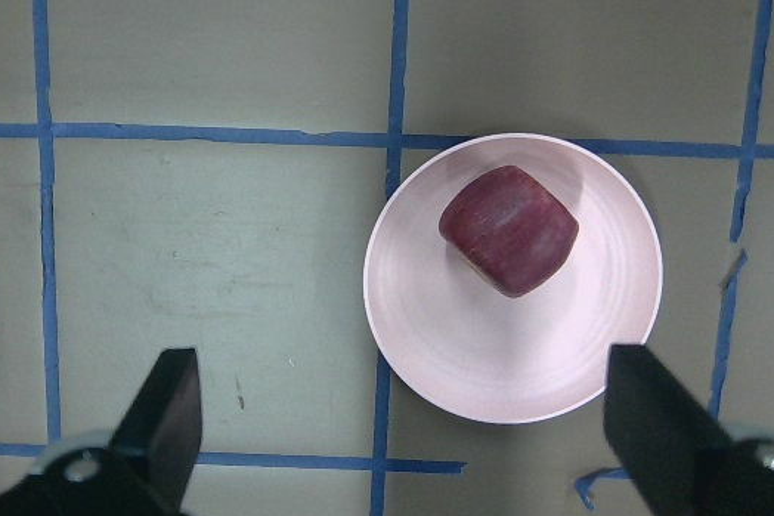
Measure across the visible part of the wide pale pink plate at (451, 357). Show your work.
Actual span ≈ 19.9 cm
Endpoints: (414, 391), (607, 163)
Apparent span = √((607 − 414)² + (391 − 163)²) = 299 px
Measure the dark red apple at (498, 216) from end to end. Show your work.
Actual span ≈ 7.4 cm
Endpoints: (466, 184), (554, 272)
Apparent span = √((554 − 466)² + (272 − 184)²) = 124 px
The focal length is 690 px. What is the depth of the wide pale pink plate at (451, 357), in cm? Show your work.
Depth = focal length × actual span ÷ apparent span = 690 × 19.9 ÷ 299 = 45.9 cm
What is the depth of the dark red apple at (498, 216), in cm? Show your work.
Depth = focal length × actual span ÷ apparent span = 690 × 7.4 ÷ 124 = 41.2 cm
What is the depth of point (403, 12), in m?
0.461
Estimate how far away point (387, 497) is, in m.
0.516
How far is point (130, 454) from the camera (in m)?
0.109
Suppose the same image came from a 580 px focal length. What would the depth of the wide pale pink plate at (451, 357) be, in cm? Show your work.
Depth = focal length × actual span ÷ apparent span = 580 × 19.9 ÷ 299 = 38.6 cm
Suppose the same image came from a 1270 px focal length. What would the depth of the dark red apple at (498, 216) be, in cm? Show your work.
Depth = focal length × actual span ÷ apparent span = 1270 × 7.4 ÷ 124 = 75.8 cm
